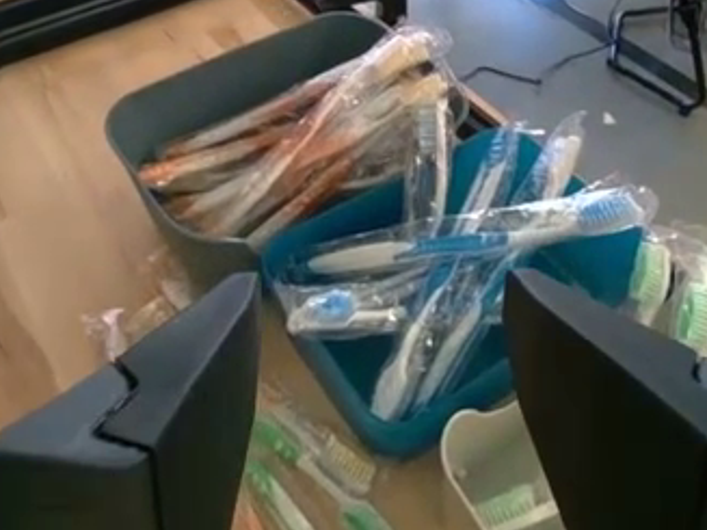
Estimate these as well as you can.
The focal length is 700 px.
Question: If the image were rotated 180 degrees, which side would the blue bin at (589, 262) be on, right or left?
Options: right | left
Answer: left

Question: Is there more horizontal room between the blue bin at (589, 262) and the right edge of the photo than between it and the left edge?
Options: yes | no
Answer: no

